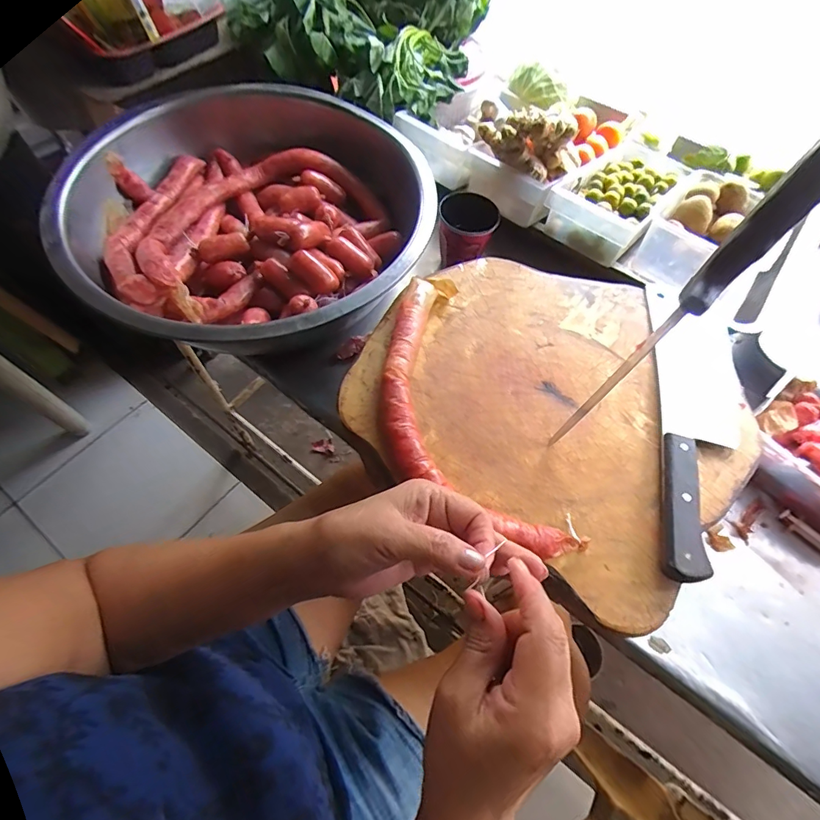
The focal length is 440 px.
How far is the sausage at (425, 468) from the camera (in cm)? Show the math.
Edges: (412, 280), (557, 558)
Real span ≈ 30.1 cm
Span in pixels = √((557 − 412)² + (558 − 280)²) = 314 px
Depth = focal length × real span / span in pixels = 440 × 30.1 / 314 = 42.2 cm
